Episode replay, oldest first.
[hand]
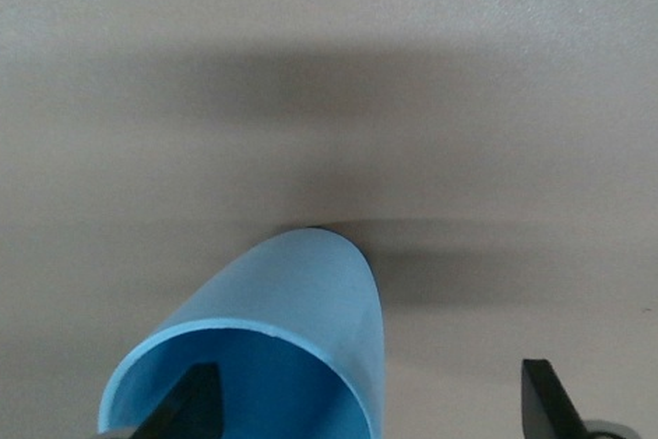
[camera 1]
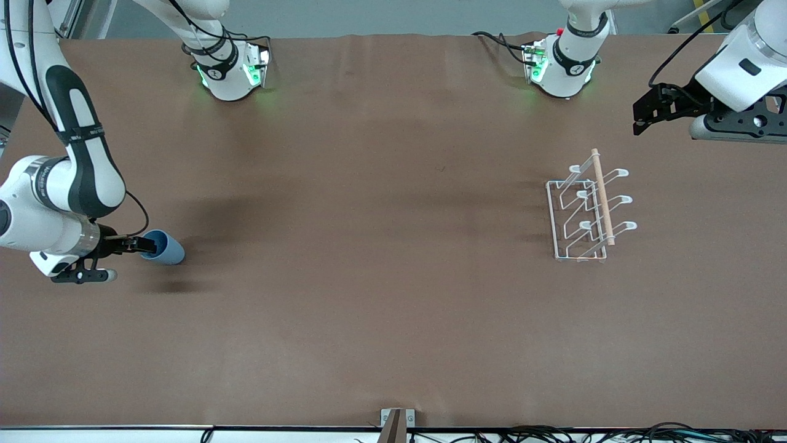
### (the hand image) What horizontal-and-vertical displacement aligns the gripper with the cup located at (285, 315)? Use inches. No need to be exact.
Left by 1 inch; up by 1 inch.

